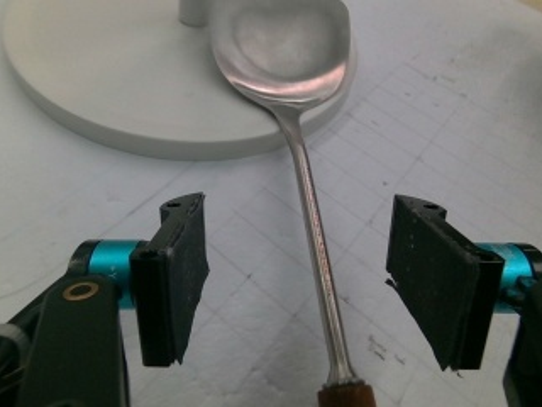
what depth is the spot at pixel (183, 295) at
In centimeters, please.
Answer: About 8.0 cm.
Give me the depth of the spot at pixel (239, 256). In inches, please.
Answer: 6.0 in, roughly.
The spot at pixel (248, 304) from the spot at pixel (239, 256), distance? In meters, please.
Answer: Looks like 0.020 m.
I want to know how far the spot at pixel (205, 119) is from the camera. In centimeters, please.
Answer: Roughly 17.8 cm from the viewpoint.
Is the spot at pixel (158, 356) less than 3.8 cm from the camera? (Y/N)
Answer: N
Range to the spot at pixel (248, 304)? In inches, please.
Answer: 5.6 in or so.
